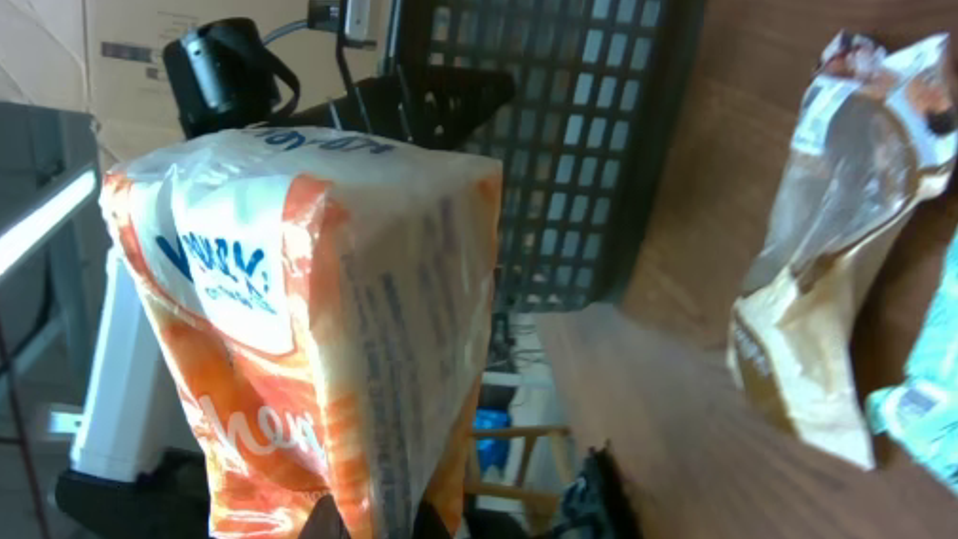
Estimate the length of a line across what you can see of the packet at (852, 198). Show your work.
Physical span ~ 20.3 cm
Edges: (790, 432), (892, 54)
Span in the image = sqrt((892 - 790)**2 + (432 - 54)**2) = 392 px
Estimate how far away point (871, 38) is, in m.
0.328
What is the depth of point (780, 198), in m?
0.363
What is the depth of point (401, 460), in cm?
7.9
